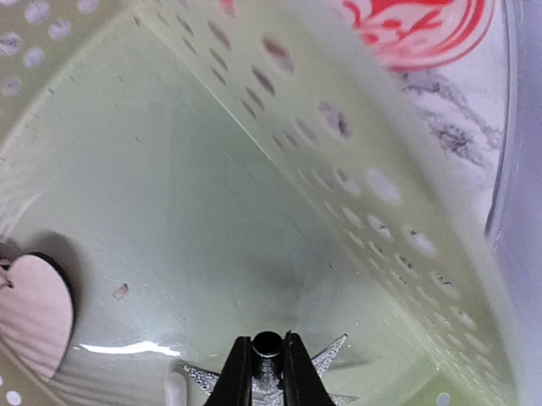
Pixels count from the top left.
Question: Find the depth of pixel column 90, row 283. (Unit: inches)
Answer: That's 4.4 inches.

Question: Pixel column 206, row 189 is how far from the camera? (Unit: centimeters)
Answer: Somewhere near 11.4 centimeters.

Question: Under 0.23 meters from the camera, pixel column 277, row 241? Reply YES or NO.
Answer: YES.

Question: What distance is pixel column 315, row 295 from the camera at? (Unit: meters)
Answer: 0.126 meters or so.

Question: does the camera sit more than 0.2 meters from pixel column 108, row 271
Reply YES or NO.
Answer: NO.

